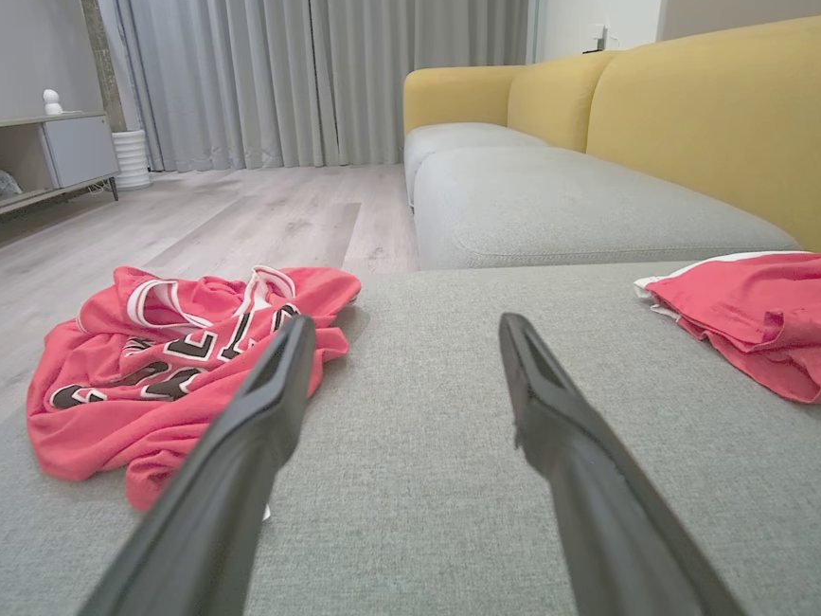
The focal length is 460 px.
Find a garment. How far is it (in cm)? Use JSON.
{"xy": [147, 363], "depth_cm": 28.2}
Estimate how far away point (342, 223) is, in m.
2.093
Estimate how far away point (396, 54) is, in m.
3.448
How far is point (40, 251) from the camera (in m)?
1.860
